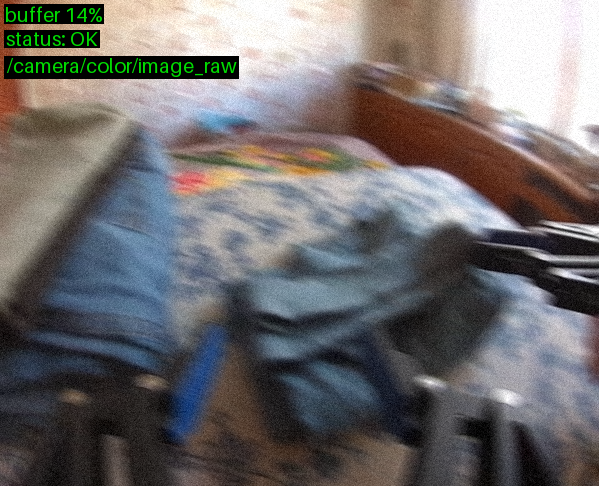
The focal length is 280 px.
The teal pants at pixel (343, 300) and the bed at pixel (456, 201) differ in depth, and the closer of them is the teal pants.
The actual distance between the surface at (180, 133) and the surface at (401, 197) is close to 185.1 cm.
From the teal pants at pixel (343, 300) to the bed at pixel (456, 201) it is 31.3 cm.
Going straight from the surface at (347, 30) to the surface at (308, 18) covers 33.9 cm.
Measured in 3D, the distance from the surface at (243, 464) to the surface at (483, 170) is 155.9 cm.
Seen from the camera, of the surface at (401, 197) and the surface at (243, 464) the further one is the surface at (401, 197).
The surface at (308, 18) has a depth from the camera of 155.7 cm.
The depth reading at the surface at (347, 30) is 170.5 cm.
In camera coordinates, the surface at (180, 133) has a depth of 176.1 cm.
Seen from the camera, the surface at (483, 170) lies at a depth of 120.7 cm.
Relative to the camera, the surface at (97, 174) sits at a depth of 16.0 cm.
